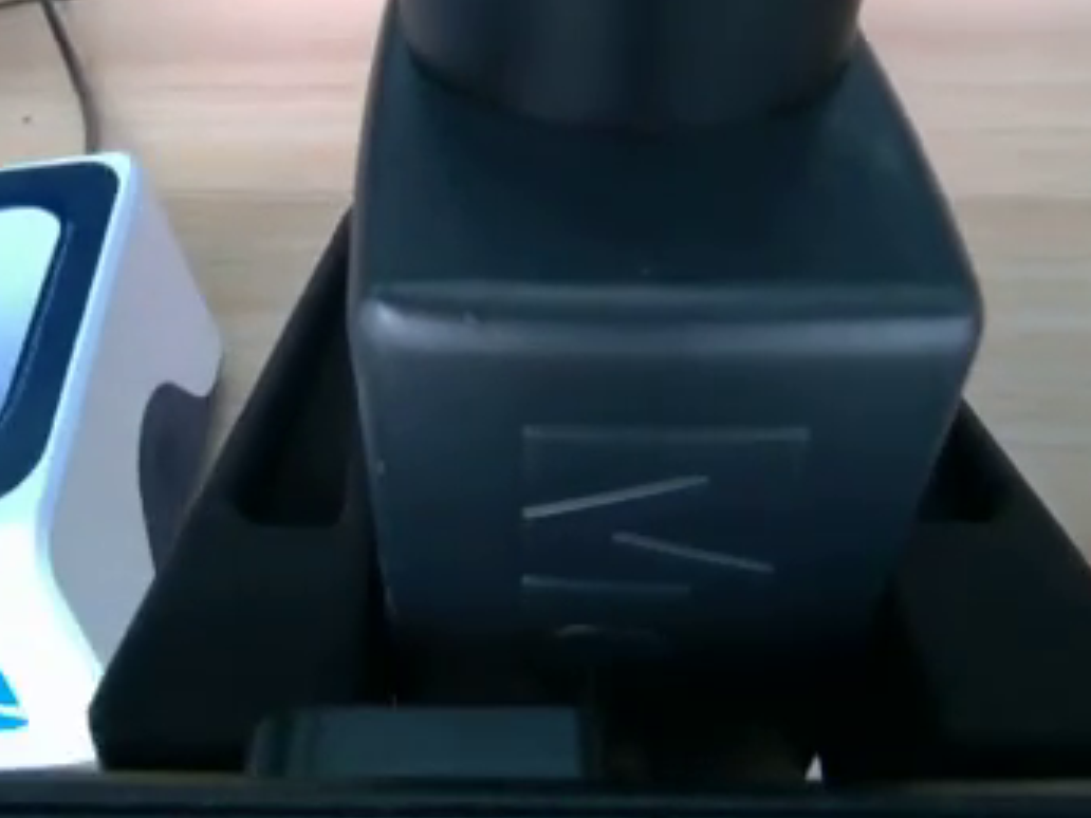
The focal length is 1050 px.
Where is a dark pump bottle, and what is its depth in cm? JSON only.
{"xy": [670, 305], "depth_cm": 5.7}
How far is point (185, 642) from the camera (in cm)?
7.1
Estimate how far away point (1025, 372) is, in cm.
24.6
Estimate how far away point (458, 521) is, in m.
0.066
